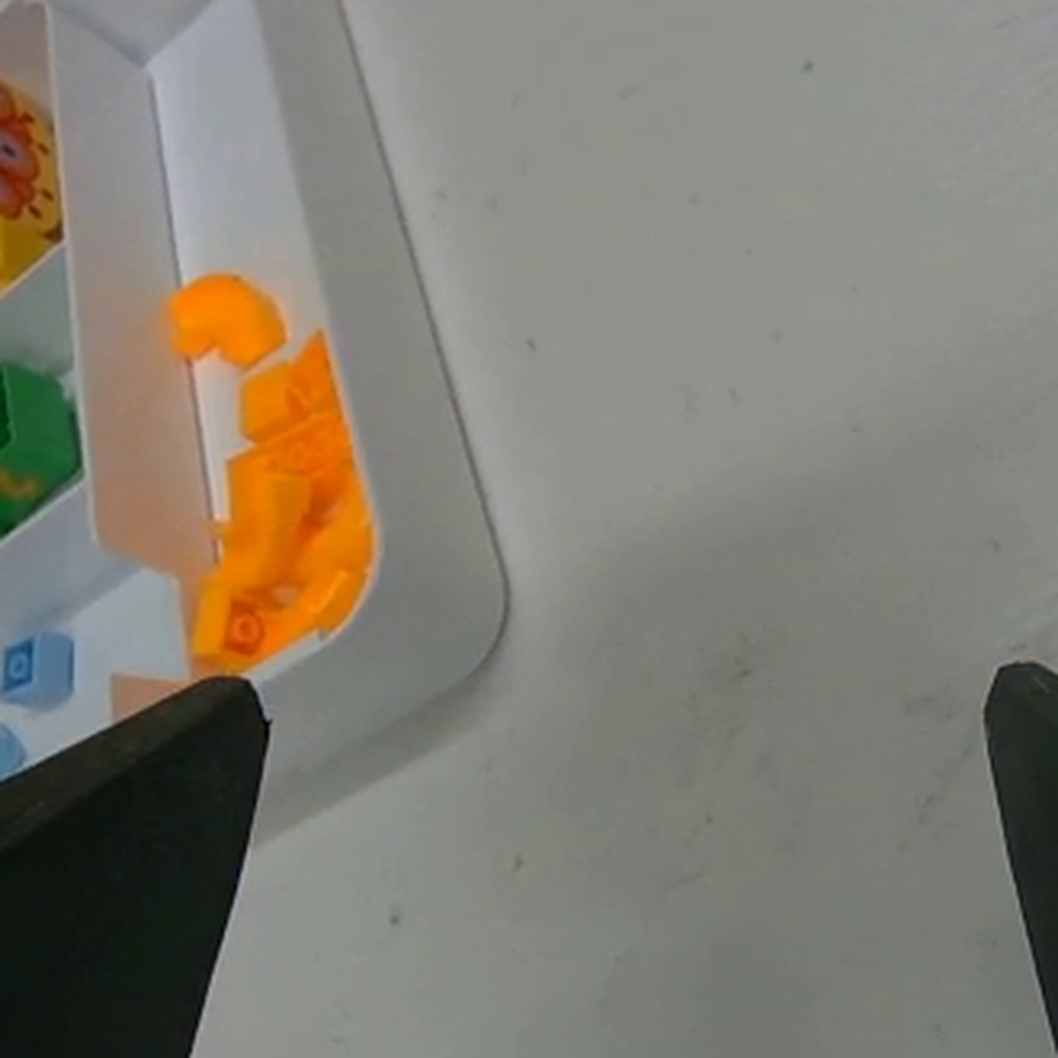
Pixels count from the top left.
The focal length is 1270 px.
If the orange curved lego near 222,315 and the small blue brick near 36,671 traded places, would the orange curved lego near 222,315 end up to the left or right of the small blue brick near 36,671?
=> left
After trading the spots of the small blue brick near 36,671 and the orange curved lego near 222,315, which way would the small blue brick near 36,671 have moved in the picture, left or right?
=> right
